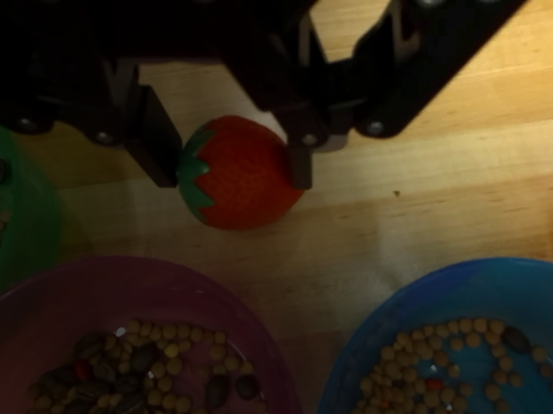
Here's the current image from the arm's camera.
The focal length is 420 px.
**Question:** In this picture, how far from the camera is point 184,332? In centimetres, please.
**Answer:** It's 16.8 centimeters away.

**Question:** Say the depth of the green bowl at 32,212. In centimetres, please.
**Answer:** Approximately 15.5 centimeters.

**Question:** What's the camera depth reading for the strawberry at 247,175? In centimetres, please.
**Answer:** Depth: 15.0 centimeters.

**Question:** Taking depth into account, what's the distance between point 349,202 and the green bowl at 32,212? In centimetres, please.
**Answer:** Looks like 12.1 centimeters.

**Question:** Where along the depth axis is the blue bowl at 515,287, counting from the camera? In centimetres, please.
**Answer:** The camera is 14.0 centimeters from the blue bowl at 515,287.

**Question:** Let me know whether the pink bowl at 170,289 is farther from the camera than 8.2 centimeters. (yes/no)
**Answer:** Yes

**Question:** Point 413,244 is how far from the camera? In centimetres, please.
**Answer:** Somewhere near 17.5 centimeters.

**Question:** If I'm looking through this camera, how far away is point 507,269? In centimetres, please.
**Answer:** It's about 12.9 centimeters away.

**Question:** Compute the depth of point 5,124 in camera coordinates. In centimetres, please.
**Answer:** I'd say 12.2 centimeters.

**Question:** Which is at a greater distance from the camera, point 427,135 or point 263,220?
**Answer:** My answer is point 427,135.

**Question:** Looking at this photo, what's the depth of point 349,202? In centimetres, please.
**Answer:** Around 18.3 centimeters.

